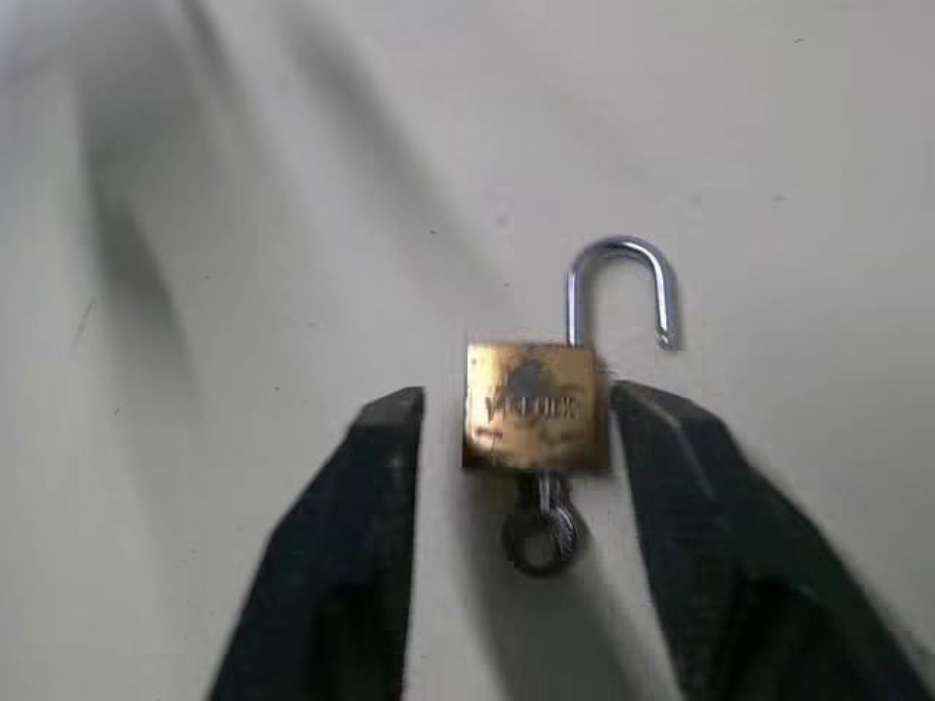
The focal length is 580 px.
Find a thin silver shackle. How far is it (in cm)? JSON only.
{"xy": [637, 249], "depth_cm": 11.2}
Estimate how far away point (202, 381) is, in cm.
14.3
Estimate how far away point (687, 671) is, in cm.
7.2
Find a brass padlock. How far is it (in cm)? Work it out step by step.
Pixel: (533, 402)
Opposite edges: (467, 349), (605, 417)
Span in the image = sqrt((605 - 467)**2 + (417 - 349)**2) = 154 px
Real span ~ 2.9 cm
Depth = focal length * real span / span in the image = 580 * 2.9 / 154 = 10.9 cm
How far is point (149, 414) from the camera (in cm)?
14.6
